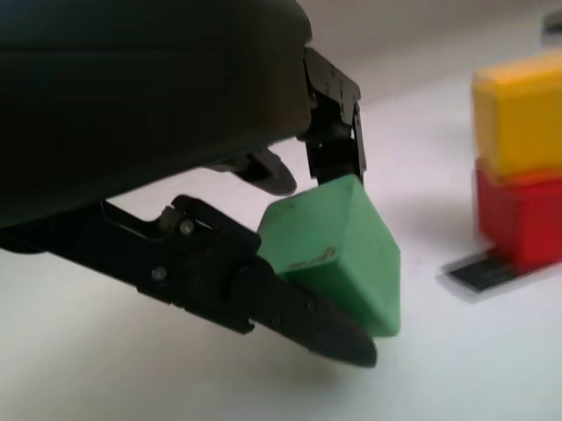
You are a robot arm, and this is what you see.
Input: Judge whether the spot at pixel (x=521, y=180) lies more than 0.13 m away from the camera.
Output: Yes.
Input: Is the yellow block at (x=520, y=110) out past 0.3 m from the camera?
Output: No.
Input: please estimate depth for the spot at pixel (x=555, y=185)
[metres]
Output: Approximately 0.158 m.
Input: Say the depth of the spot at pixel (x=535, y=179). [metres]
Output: Approximately 0.161 m.
